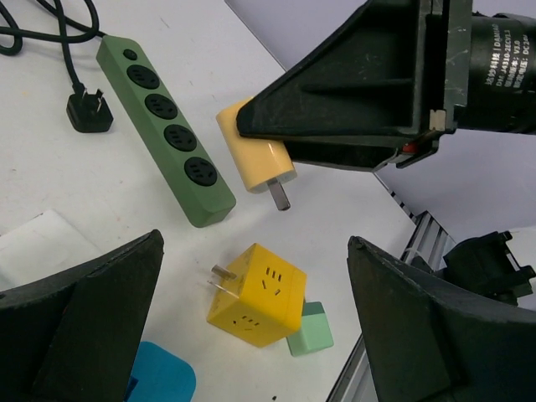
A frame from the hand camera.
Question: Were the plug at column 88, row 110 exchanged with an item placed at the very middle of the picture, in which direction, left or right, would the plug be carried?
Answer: right

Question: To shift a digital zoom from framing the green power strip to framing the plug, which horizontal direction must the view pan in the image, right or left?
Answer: left

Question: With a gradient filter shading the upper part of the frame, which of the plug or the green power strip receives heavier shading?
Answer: the plug

